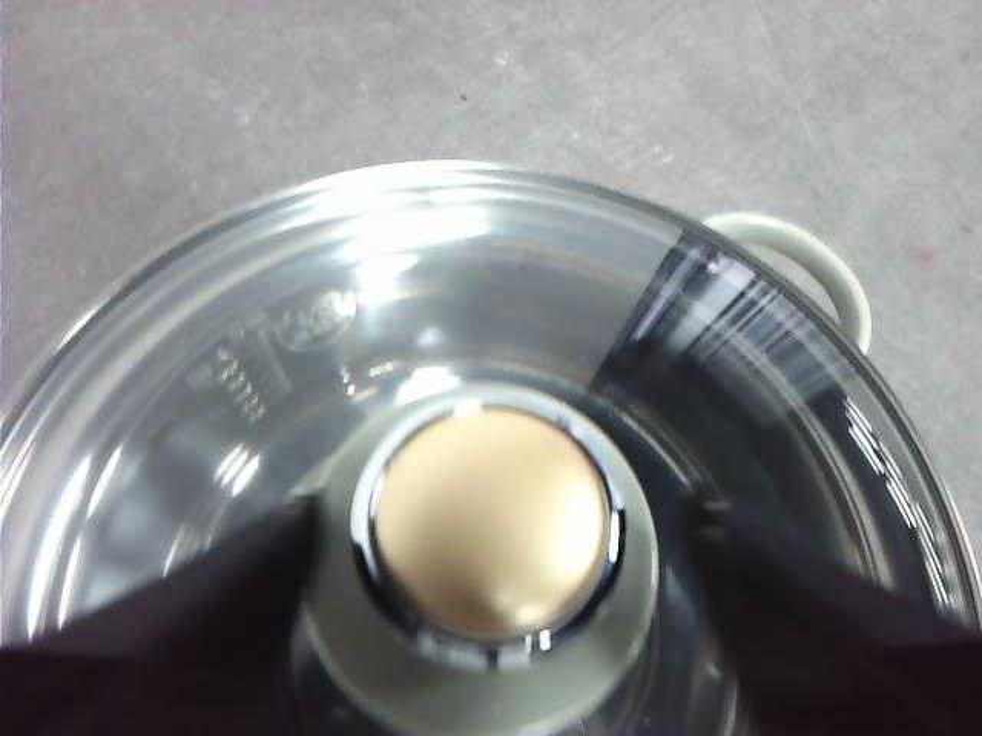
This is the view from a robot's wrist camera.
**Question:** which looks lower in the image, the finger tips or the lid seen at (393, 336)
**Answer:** The finger tips

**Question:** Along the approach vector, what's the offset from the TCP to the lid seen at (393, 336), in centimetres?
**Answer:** Approx. 8.8 centimetres

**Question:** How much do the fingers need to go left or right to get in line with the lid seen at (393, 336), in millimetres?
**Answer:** Left by 33 millimetres

